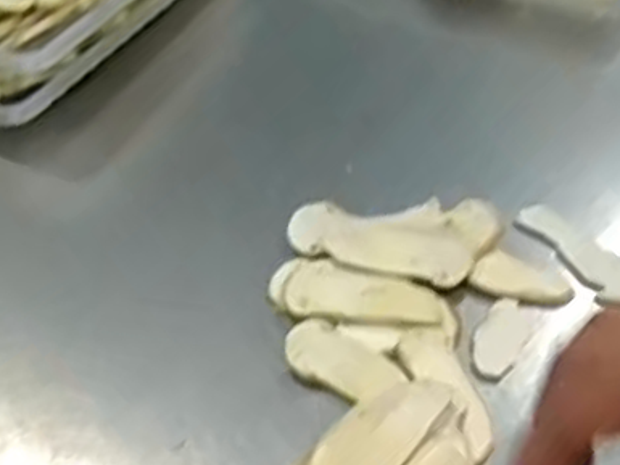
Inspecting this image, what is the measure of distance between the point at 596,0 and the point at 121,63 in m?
0.272

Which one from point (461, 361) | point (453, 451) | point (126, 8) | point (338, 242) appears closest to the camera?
point (453, 451)

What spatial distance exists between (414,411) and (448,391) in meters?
0.018

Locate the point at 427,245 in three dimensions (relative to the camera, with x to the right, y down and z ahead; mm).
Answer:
(53, 6, 463)

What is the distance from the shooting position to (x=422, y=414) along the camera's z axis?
39.5 cm

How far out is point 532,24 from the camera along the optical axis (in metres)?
0.605

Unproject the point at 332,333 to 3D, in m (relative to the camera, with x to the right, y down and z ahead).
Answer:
(0.010, 0.043, 0.438)

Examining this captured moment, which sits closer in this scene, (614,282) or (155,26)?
(614,282)

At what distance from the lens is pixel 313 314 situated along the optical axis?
444 millimetres

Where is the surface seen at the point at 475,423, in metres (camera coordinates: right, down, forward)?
(0.066, 0.076, 0.406)

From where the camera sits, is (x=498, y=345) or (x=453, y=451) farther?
(x=498, y=345)

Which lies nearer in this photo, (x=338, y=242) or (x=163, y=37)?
(x=338, y=242)

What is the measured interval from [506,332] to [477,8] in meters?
0.255

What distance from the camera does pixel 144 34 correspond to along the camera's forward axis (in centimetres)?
60.3

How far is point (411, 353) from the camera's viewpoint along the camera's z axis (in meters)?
0.427

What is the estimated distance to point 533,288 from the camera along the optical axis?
0.455m

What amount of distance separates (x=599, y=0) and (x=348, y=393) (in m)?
0.277

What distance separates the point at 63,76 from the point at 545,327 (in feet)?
0.961

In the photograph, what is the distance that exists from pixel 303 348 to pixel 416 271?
6.5 cm

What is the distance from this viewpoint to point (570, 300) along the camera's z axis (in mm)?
450

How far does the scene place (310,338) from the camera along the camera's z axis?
0.436 m

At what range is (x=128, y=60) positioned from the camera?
596 millimetres

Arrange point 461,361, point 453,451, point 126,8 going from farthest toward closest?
point 126,8
point 461,361
point 453,451
